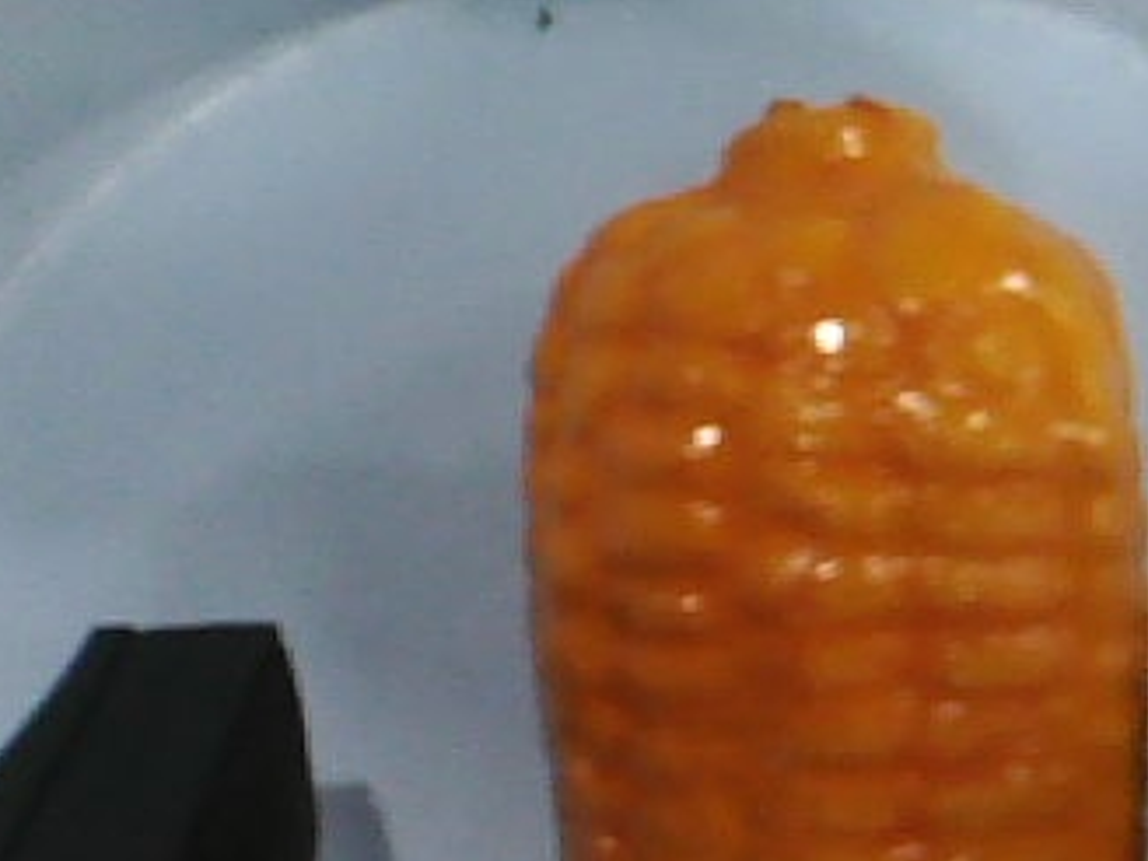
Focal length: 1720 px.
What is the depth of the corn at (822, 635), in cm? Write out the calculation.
Real size ≈ 3.9 cm
Edge pixels: (537, 635), (1146, 635)
Apparent size = 1146 - 537 = 609 px
Depth = focal length × real size / apparent size = 1720 × 3.9 / 609 = 11.0 cm
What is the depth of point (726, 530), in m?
0.104
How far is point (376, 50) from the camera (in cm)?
14.8
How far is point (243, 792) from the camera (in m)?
0.099
